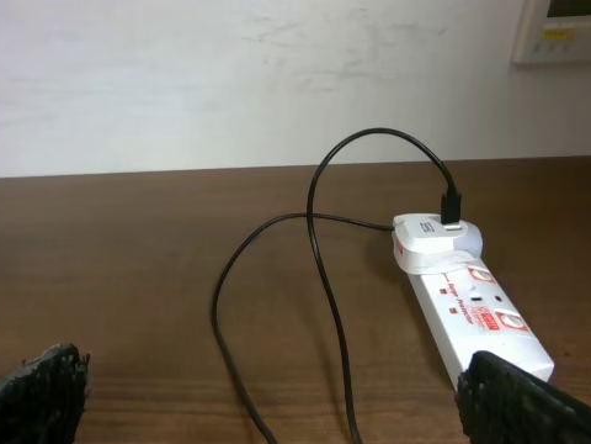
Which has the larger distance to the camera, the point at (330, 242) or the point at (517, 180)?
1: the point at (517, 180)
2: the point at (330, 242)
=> 1
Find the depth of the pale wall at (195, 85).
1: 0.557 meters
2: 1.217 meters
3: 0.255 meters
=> 1
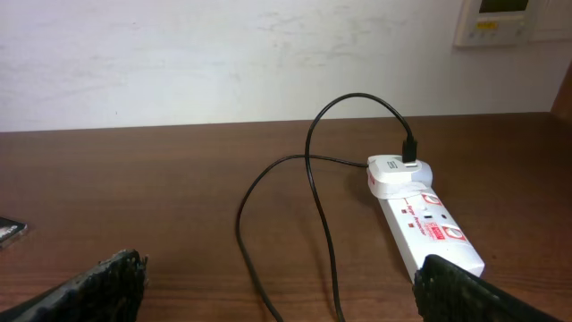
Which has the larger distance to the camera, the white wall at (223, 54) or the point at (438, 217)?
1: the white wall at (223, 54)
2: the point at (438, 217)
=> 1
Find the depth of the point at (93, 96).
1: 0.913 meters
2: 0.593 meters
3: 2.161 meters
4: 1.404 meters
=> 2
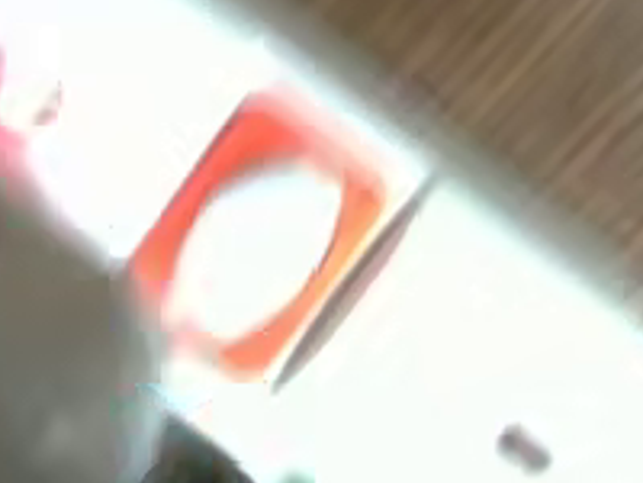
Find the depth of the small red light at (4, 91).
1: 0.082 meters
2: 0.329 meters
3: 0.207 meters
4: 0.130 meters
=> 1
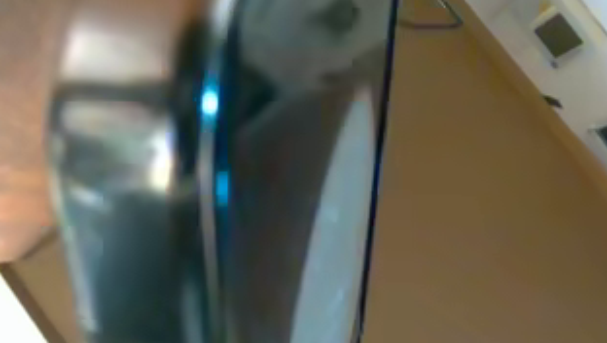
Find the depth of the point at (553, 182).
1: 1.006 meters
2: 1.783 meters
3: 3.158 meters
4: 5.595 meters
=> 1
